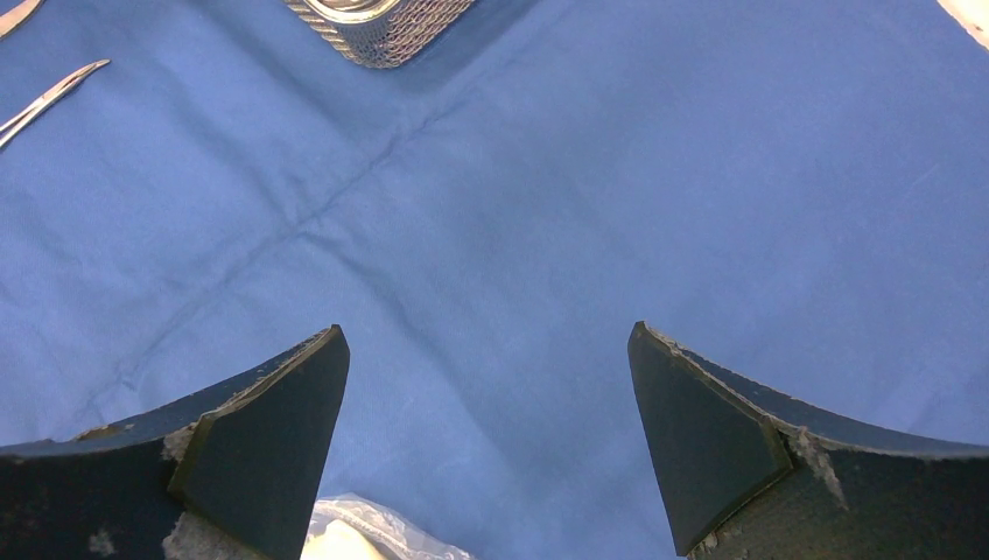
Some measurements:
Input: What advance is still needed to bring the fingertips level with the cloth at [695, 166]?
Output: 6.6in
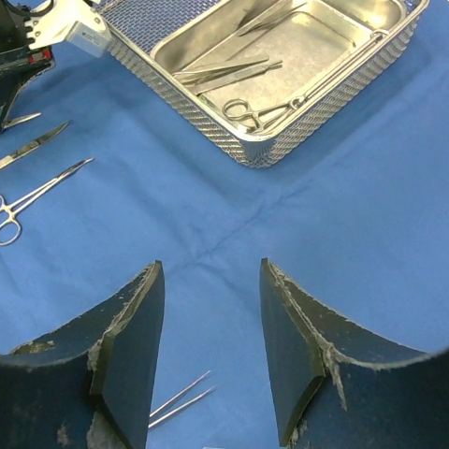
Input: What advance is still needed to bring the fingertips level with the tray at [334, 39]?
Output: 14.4in
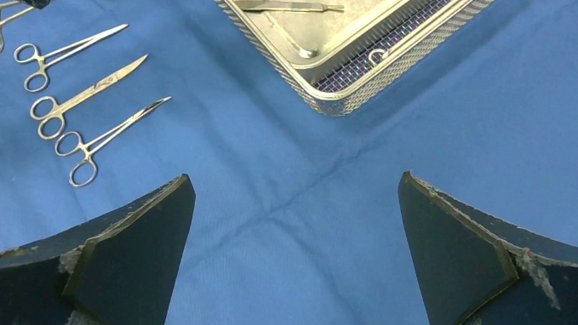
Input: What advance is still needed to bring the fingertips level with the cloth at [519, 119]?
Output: 5.7in
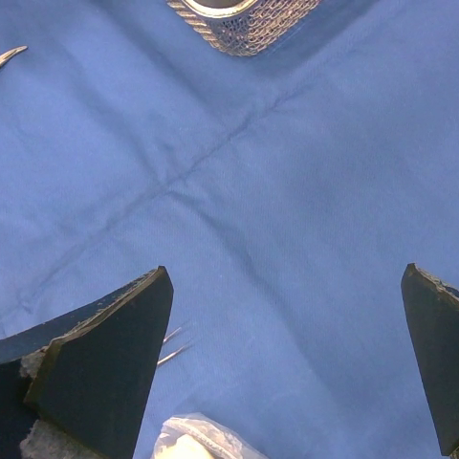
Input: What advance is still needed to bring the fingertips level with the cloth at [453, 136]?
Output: 5.9in
